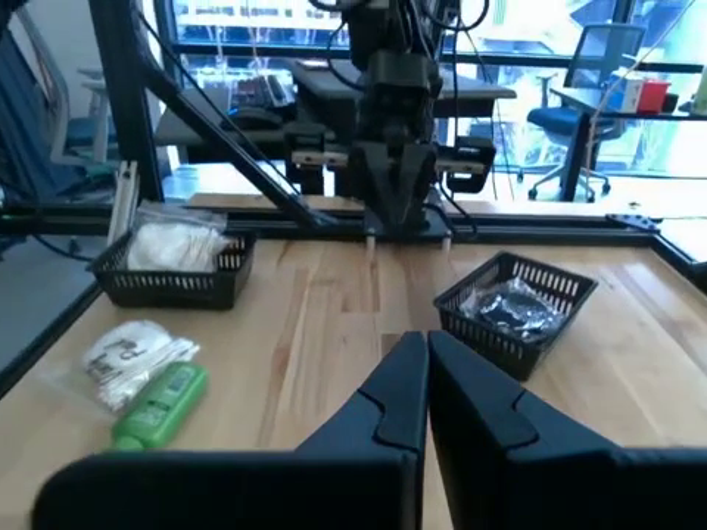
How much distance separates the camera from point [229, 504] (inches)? 1.4in.
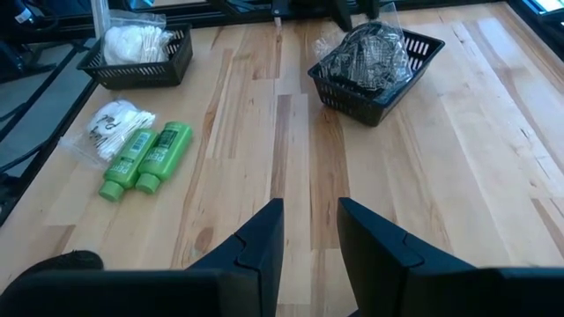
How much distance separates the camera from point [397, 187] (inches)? 12.1in.
